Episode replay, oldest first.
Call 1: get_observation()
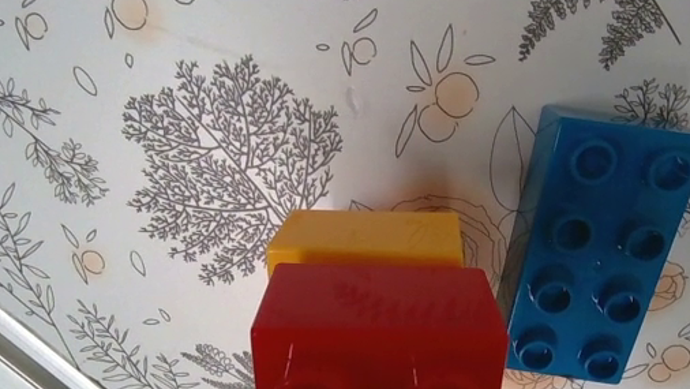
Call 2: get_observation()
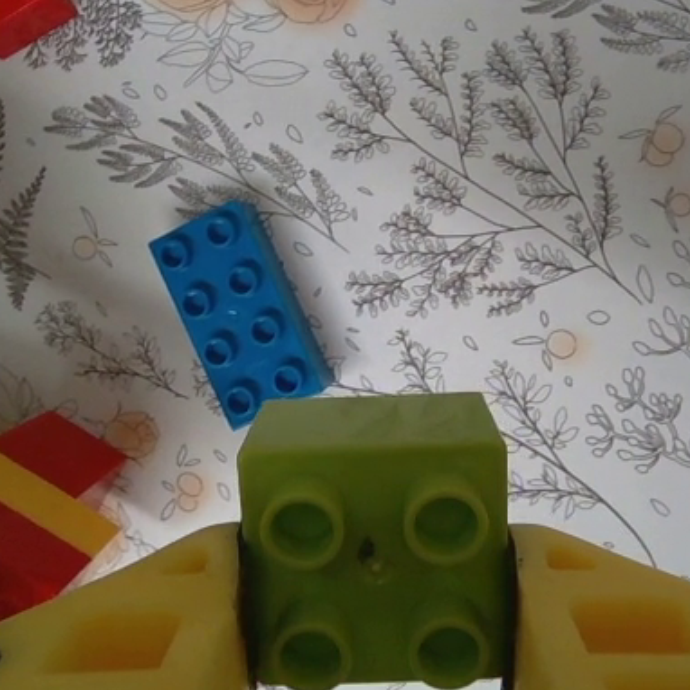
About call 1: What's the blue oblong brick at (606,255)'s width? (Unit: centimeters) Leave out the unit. 3.4
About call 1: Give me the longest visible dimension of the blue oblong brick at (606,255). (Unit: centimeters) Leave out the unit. 6.2
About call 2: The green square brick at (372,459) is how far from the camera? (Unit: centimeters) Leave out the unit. 8.2
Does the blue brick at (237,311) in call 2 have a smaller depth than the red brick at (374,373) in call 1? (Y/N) N
